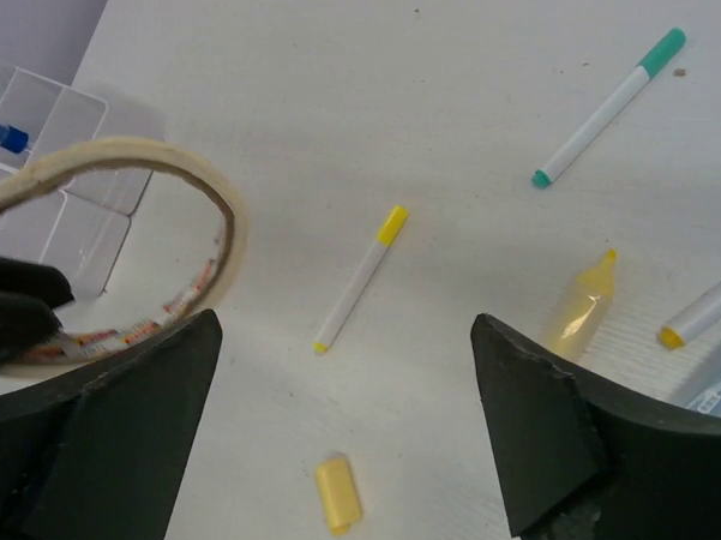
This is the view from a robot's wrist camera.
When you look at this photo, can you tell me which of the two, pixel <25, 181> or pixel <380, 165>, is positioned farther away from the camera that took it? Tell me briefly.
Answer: Farther: pixel <380, 165>
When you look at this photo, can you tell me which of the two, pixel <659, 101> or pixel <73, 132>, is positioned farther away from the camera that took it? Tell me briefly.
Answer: Farther: pixel <73, 132>
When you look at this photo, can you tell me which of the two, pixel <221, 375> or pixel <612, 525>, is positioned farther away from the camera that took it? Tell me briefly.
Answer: Farther: pixel <221, 375>
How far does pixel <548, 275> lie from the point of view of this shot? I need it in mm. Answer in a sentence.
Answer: The camera is 290 millimetres from pixel <548, 275>.
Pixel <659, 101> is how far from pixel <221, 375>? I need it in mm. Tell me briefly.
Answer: Best guess: 371 millimetres.
